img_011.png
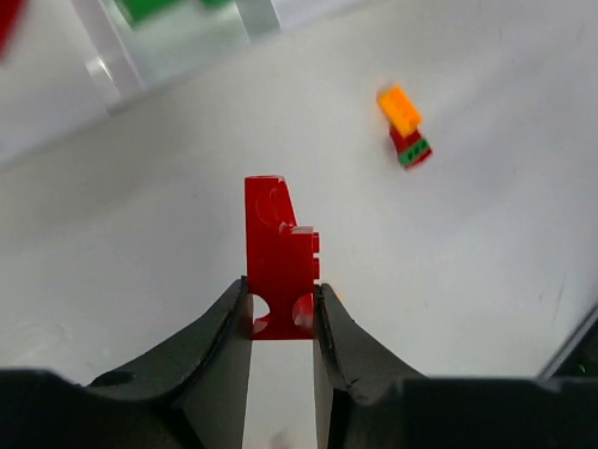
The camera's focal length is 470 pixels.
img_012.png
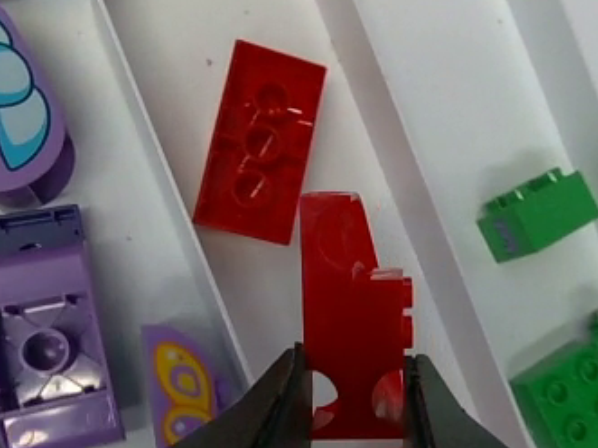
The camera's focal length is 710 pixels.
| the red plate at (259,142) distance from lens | 24.2 cm. |
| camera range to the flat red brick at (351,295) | 13.2 cm. |
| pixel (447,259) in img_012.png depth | 24.4 cm. |
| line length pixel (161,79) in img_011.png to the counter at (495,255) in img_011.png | 34.6 cm. |
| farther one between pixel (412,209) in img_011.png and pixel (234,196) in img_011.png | Pixel (412,209) in img_011.png. |
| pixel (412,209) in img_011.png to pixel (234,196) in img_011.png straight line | 15.6 cm. |
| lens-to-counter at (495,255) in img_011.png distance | 44.4 cm. |
